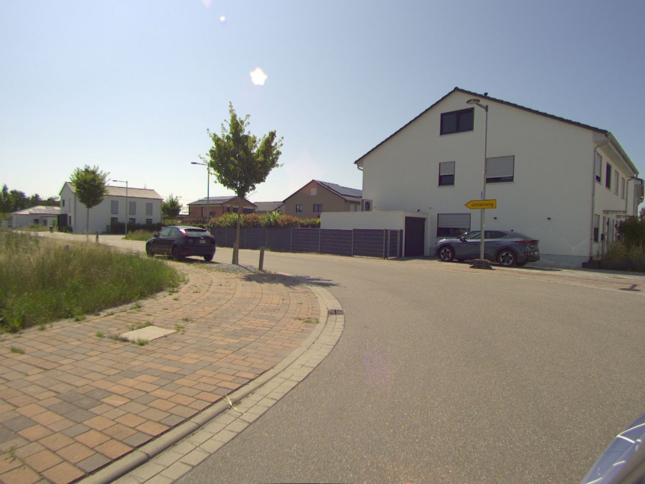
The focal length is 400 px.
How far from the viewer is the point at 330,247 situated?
904 inches

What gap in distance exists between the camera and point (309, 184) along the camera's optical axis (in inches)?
2661

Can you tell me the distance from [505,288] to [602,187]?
13.3 m

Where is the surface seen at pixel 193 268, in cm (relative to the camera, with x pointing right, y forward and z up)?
(-453, 1390, -88)

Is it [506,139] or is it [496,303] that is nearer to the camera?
[496,303]

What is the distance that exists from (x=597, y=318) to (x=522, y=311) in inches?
47.2

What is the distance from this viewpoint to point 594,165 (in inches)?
727

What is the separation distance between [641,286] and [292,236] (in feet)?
57.1

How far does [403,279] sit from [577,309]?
16.7ft

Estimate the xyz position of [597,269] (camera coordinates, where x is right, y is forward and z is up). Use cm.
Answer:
(1131, 1694, -109)

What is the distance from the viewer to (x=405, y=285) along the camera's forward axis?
11.4m

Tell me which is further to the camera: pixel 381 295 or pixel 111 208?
pixel 111 208

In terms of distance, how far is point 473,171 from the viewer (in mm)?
22088

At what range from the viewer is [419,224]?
23.1 meters

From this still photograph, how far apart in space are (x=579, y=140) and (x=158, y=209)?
65.0m

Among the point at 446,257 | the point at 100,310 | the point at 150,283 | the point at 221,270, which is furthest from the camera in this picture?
the point at 446,257

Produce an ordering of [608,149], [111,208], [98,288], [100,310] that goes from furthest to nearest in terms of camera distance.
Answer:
[111,208] → [608,149] → [98,288] → [100,310]

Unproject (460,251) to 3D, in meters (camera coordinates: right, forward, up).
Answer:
(6.42, 18.93, -0.42)

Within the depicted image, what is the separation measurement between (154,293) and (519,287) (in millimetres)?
9326

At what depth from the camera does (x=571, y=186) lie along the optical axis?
19088mm

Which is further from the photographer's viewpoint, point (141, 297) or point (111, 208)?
point (111, 208)

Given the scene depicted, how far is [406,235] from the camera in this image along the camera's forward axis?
72.8ft

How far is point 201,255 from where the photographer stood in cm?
1768
